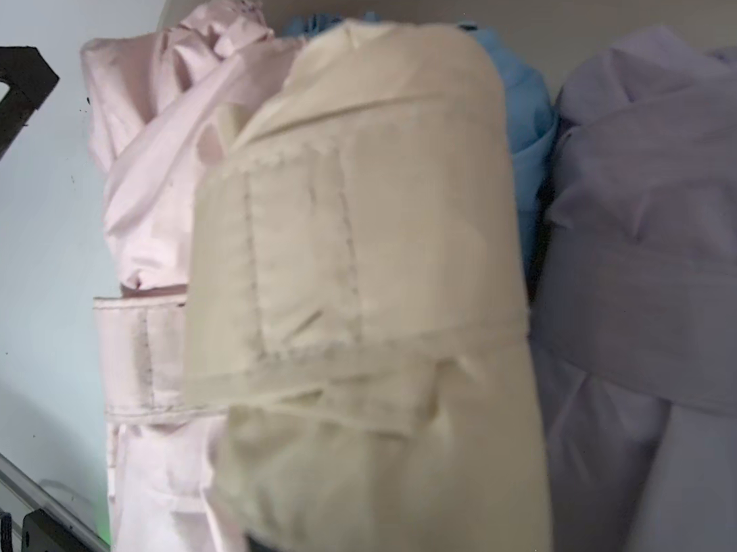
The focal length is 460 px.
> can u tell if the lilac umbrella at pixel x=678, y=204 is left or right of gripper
right
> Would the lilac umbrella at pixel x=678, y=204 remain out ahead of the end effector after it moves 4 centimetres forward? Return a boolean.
false
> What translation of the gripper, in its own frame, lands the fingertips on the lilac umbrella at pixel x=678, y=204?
6.3 centimetres right, 4.6 centimetres up and 2.6 centimetres forward
